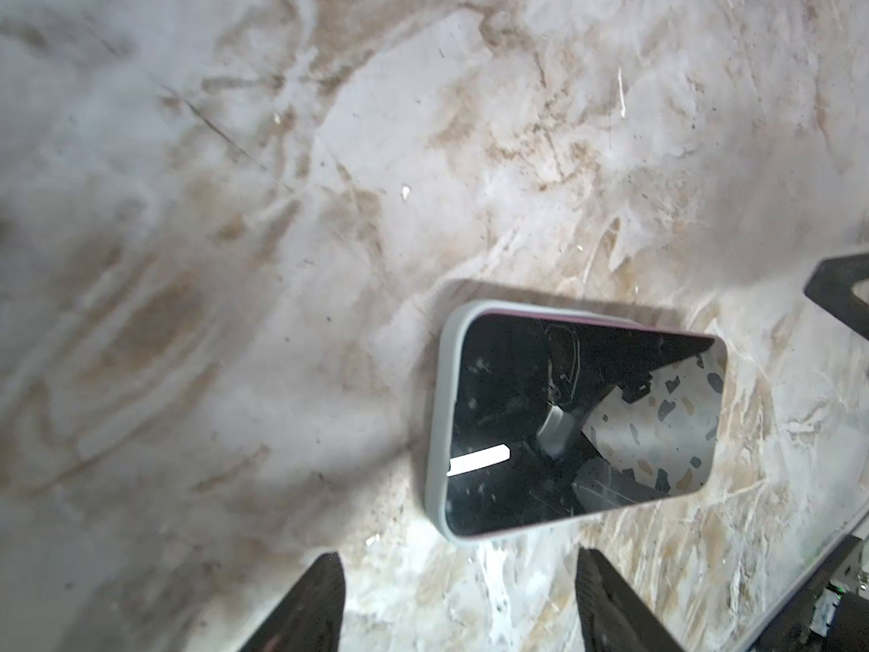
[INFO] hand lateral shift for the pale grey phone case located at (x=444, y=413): Left by 0.4 centimetres
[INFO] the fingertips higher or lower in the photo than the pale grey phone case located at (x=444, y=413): Lower
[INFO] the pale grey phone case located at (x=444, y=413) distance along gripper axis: 4.0 centimetres
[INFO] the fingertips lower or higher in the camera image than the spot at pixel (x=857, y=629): Higher
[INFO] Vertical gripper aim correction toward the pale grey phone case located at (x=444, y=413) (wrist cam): Up
